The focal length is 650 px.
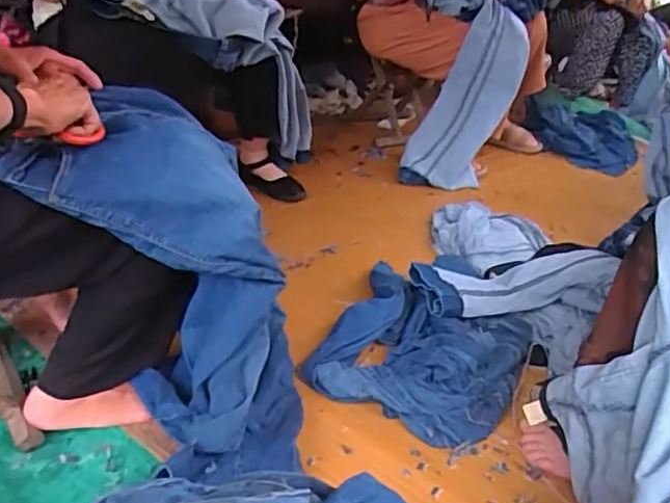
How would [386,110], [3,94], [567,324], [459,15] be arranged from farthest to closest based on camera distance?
[386,110] > [459,15] > [567,324] > [3,94]

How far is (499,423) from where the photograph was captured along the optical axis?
98.7 centimetres

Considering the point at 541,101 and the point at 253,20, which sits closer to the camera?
the point at 253,20

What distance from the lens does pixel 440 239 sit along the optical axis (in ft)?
4.75

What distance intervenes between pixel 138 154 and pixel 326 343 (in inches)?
17.22

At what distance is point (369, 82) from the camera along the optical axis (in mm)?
2200

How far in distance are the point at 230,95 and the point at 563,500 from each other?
1.17 metres

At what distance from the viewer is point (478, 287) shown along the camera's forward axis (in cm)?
120.8

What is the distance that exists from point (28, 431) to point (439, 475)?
57.7cm

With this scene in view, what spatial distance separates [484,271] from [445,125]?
0.61 m

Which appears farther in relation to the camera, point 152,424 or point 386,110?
point 386,110

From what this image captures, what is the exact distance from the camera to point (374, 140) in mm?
2027

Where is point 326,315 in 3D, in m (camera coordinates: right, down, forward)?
(-0.015, 0.125, 1.260)

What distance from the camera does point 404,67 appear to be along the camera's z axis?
1923 mm

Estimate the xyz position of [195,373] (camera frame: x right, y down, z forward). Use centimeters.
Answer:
(-18.0, 16.0, 85.3)

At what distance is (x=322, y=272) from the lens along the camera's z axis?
1.35 meters

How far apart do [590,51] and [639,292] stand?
1.74 metres

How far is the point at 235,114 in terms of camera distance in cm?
167.6

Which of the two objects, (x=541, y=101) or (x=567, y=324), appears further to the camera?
(x=541, y=101)

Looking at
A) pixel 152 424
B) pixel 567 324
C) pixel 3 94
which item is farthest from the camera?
pixel 567 324

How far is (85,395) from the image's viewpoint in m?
0.92

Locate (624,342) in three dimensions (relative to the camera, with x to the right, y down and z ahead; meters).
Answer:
(0.337, 0.106, 0.730)

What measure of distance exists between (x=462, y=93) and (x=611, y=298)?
1137 millimetres
